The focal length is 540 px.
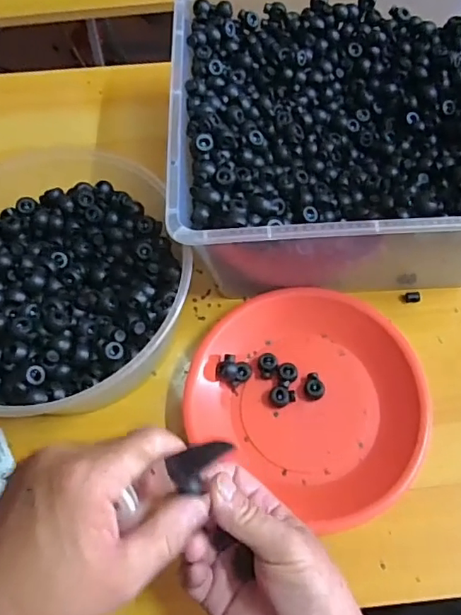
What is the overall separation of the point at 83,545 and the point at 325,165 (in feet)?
1.183

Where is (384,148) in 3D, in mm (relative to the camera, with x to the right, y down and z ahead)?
(145, -150, 489)

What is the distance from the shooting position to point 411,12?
0.507 metres

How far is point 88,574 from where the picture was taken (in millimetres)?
282

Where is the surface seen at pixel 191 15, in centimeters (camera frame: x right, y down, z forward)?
(-3.7, -28.1, 50.1)

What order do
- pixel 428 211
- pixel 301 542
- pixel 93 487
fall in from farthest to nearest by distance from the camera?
pixel 428 211, pixel 301 542, pixel 93 487

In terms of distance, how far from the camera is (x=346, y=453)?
17.76 inches

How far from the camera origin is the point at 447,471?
43.8 centimetres

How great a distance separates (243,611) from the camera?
0.345 m

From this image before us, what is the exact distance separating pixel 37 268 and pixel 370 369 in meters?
0.293

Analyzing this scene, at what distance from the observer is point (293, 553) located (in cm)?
32.2

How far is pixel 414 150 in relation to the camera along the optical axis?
1.604 feet

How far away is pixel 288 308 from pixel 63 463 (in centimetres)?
26.3

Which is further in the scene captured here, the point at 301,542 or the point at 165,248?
the point at 165,248

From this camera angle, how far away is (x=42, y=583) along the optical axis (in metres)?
0.274

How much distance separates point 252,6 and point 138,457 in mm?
435

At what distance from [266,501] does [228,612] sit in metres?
0.067

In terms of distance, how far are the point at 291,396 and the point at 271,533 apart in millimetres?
149

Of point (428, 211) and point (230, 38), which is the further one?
point (230, 38)

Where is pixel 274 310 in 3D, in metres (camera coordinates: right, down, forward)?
(0.041, 0.002, 0.498)

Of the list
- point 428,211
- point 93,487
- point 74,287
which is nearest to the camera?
point 93,487

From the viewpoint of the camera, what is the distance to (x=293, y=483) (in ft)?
1.451

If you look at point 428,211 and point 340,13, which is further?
point 340,13
